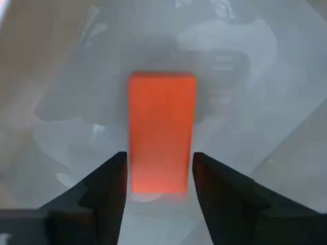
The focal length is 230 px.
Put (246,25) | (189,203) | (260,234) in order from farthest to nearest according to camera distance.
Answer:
(189,203), (246,25), (260,234)

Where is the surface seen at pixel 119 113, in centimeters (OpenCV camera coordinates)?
(-2.4, -0.5, 12.1)

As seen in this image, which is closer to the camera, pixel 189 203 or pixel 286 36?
pixel 286 36

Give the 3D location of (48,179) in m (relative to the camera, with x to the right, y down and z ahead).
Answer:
(-0.072, 0.035, 0.133)

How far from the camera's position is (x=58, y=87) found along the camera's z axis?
111mm

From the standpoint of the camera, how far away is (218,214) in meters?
0.08

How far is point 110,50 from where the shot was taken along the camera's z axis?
0.11 metres

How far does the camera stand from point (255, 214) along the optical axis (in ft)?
0.19

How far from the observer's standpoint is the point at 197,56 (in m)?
0.12

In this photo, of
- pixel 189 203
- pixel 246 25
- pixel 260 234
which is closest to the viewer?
pixel 260 234

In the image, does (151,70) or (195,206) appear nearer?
(151,70)

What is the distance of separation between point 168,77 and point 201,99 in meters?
0.03

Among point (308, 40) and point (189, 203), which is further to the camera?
point (189, 203)

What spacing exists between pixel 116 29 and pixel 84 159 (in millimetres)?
73

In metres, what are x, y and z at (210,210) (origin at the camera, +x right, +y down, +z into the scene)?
(0.017, 0.032, 0.085)

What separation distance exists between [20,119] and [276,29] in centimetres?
13.9

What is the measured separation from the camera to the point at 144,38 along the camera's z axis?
10.9cm

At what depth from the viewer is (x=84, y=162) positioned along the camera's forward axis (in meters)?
0.13

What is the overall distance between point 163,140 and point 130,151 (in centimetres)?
1.5

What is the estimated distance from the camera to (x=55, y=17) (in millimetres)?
99

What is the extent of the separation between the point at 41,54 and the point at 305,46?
0.13 metres

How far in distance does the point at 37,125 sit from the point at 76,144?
0.95 inches

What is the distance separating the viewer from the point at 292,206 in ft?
0.20
